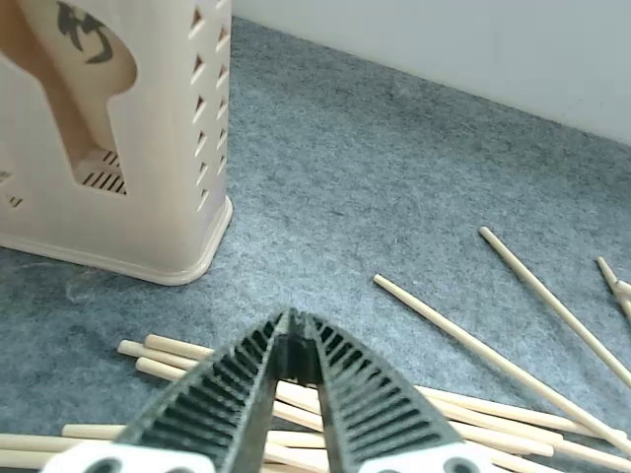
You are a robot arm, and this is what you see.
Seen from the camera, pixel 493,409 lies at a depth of 204mm.
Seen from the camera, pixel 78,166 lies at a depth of 180mm.
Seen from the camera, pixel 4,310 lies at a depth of 199mm.
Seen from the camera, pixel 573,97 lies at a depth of 400mm.
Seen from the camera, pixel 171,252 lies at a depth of 210mm.
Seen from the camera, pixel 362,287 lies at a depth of 244mm.
